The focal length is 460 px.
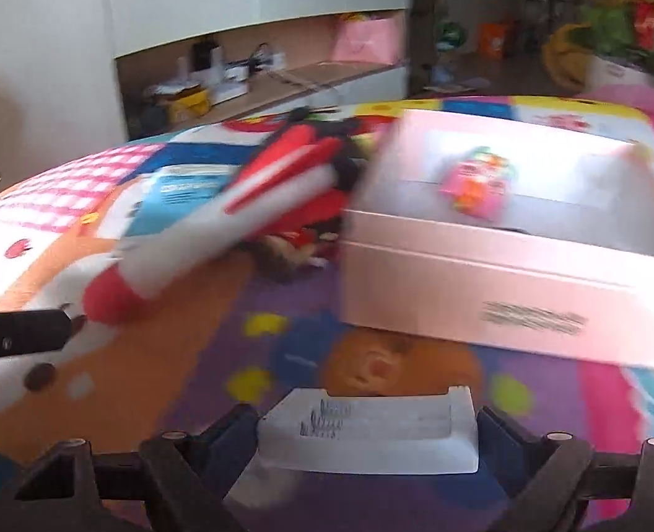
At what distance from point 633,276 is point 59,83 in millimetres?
1279

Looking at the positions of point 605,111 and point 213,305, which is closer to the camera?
point 213,305

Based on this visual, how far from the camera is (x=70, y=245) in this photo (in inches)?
13.58

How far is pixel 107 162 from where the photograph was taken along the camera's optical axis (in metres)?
0.478

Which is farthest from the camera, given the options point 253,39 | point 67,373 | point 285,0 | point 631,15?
point 253,39

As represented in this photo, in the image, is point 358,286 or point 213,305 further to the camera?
point 213,305

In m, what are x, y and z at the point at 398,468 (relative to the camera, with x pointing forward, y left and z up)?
(0.117, -0.019, -0.055)

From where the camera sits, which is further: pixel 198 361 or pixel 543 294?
pixel 198 361

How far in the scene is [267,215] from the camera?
0.266 metres

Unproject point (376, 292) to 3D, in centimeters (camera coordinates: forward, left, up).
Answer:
(23.9, -2.6, -1.4)

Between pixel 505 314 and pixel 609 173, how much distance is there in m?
0.204

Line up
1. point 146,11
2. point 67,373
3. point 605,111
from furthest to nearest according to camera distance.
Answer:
point 146,11 > point 605,111 > point 67,373

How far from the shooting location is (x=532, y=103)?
574mm

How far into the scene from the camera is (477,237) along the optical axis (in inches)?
8.05

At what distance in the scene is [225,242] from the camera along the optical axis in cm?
26.2

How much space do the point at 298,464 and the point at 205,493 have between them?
5.8cm

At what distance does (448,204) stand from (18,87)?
1.119 metres

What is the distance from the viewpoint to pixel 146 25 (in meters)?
1.151

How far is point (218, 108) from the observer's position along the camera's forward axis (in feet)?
5.299

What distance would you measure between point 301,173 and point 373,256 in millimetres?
73

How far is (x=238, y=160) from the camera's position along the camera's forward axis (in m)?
0.455

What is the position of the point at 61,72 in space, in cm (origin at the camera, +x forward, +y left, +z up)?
(98.9, 70.1, 51.4)

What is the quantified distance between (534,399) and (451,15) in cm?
391.4
